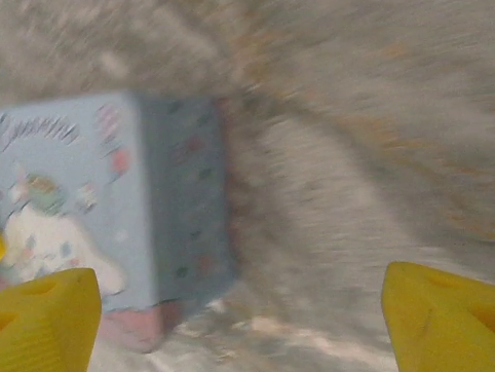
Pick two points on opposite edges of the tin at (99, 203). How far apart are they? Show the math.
Physical size ~ 12.9 cm
Opposite edges: (88, 94), (114, 344)
Size in pixels = sqrt((114 - 88)**2 + (344 - 94)**2) = 251 px
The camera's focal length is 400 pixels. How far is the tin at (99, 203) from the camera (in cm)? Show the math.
Depth = focal length * physical size / size in pixels = 400 * 12.9 / 251 = 20.6 cm
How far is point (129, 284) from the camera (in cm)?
19.5
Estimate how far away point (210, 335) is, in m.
0.27
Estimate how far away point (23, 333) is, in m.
0.06
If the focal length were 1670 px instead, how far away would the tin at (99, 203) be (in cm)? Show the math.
Depth = focal length * physical size / size in pixels = 1670 * 12.9 / 251 = 85.8 cm
